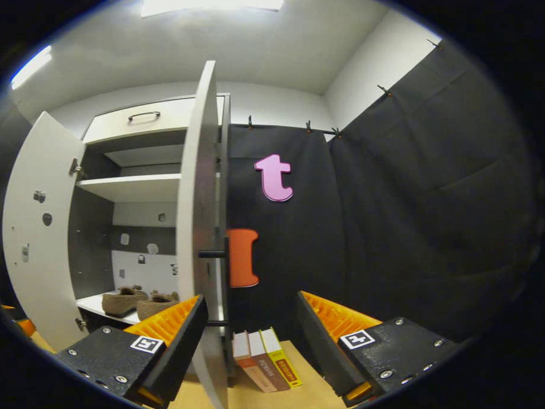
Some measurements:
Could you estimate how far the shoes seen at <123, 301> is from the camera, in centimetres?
34.0 cm
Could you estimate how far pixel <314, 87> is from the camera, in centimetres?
185.3 cm
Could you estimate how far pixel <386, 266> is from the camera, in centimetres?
68.6 cm
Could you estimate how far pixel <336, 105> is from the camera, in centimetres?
174.6 cm
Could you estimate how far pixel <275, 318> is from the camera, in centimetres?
78.1 cm
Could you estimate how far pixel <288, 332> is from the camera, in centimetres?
75.8 cm
